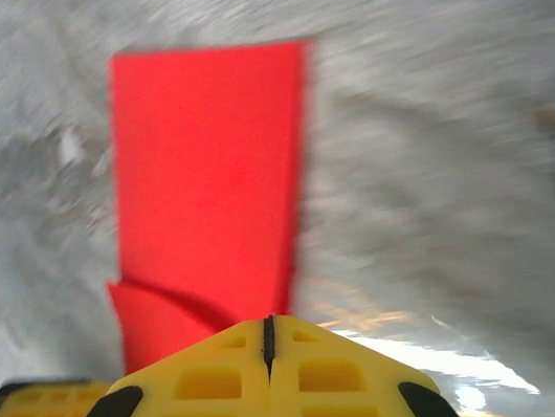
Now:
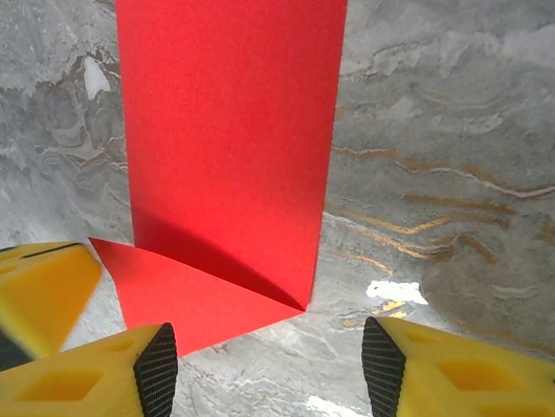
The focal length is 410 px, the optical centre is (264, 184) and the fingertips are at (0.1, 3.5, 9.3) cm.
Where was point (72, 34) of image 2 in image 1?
[52, 109]
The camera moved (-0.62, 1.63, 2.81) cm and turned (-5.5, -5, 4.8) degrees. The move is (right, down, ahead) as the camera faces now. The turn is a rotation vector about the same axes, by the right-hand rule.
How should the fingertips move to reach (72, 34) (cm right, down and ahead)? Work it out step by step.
Match in image 1: (52, 109)
Lens distortion: small
Corrected for the turn = (52, 109) rotated by (5.5, 5, -4.8) degrees = (85, 88)
Parallax in y = 88 - 34 = 54 px
Pixels from centre = 88 - 184 = -96 px
Depth = (focal length · move down - pixels from centre · move ahead) / parallax = (410 · 1.63 - (-96) · 2.81) / 54 = (668.3 - (-269.76)) / 54 = 938.06 / 54 = 17.4 cm
Right of the camera = (x - centre x) · depth / focal length = (72 - 264) · 17.4 / 410 = -8.1 cm
Down from the camera = (y - centre y) · depth / focal length = (34 - 184) · 17.4 / 410 = -6.4 cm
From the fingertips = (right, down, depth) - fingertips = (-8.1, -6.4, 17.4) - (0.1, 3.5, 9.3) = (-8.2, -9.9, 8.1) cm
Between the fingers? no
